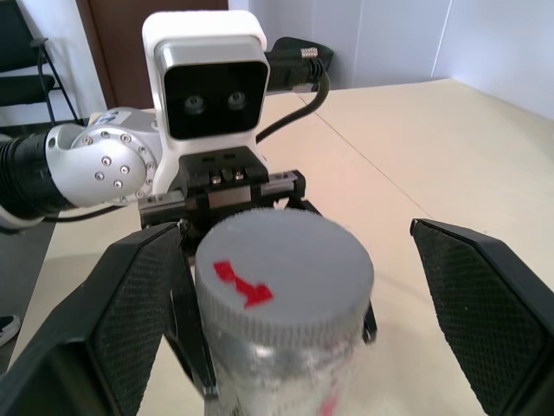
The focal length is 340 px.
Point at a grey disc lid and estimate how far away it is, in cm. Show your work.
Position in the image: (314, 269)
Edges: (196, 279), (372, 279)
Size in pixels = 372 - 196 = 176 px
Real size: about 4.5 cm
Distance from the camera = focal length * real size / size in pixels = 340 * 4.5 / 176 = 8.7 cm
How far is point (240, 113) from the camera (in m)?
0.14
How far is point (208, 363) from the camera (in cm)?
9.9
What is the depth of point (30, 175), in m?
0.22
